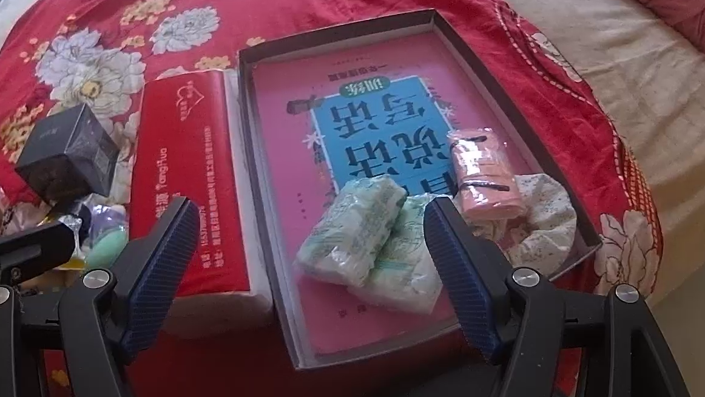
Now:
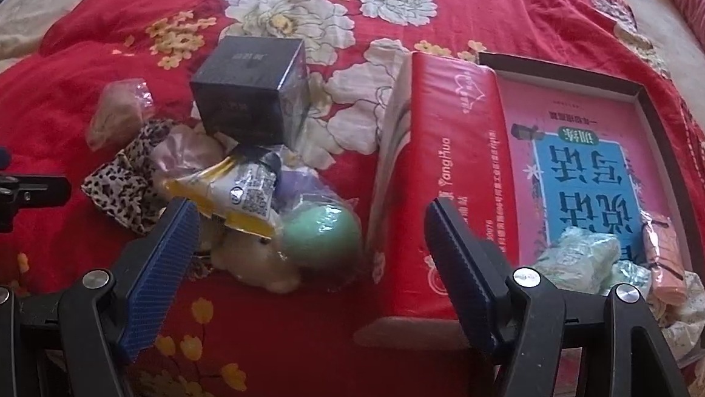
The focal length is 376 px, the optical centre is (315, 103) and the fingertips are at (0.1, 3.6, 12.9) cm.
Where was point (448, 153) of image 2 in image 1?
[165, 160]
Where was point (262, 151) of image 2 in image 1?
[76, 204]
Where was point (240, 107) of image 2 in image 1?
[52, 175]
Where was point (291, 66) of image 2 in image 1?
[76, 129]
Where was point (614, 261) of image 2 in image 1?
[402, 200]
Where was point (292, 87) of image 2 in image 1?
[83, 145]
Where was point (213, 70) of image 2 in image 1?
[29, 153]
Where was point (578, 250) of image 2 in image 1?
[343, 202]
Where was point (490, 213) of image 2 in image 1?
[204, 200]
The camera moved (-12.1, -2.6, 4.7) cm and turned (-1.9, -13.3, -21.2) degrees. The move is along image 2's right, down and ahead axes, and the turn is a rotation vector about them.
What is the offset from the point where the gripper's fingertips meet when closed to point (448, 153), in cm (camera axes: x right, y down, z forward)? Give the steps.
Same point in image 1: (165, 160)
Lens distortion: too large to triangulate
Estimated depth ≈ 19.5 cm
Right of the camera ≈ 7.3 cm
Down from the camera ≈ 2.7 cm
From the fingertips = (right, down, depth) − fingertips = (7.3, 2.7, 19.5) − (0.1, 3.6, 12.9) = (7.2, -0.9, 6.6) cm
If I closed now, would that point be between the fingertips? no
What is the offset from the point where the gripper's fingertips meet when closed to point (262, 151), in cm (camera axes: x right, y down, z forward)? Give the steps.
Same point in image 1: (76, 204)
Lens distortion: too large to triangulate
Estimated depth ≈ 25.8 cm
Right of the camera = (x − centre x) × depth / focal length = (262 − 315) × 25.8 / 376 = -3.6 cm
Down from the camera = (y − centre y) × depth / focal length = (151 − 103) × 25.8 / 376 = 3.3 cm
From the fingertips = (right, down, depth) − fingertips = (-3.6, 3.3, 25.8) − (0.1, 3.6, 12.9) = (-3.7, -0.3, 12.9) cm
If I closed now, would that point be between the fingertips? no
